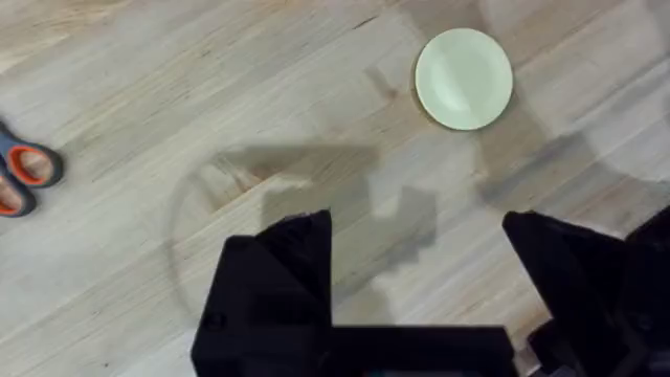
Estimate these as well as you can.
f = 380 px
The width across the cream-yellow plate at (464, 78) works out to 12 cm.
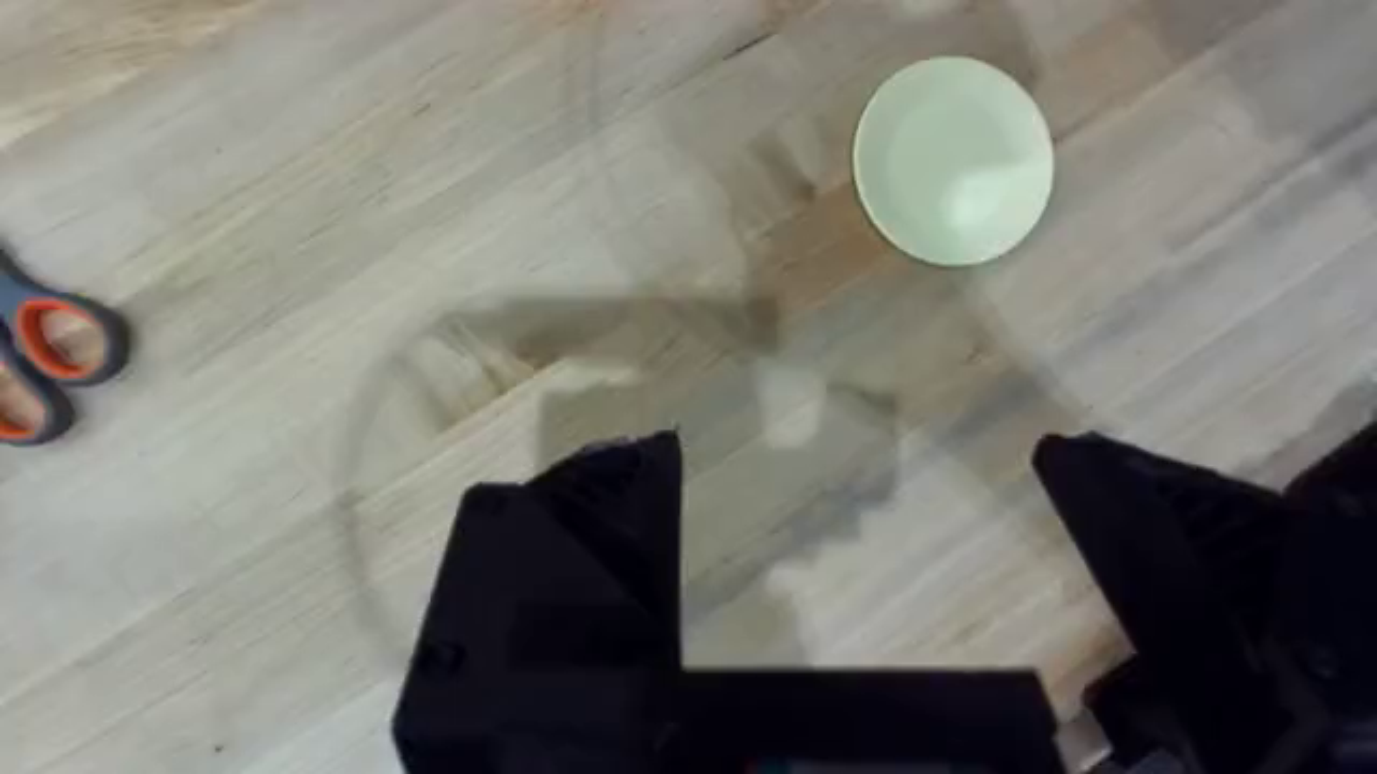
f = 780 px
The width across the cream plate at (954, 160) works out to 11 cm.
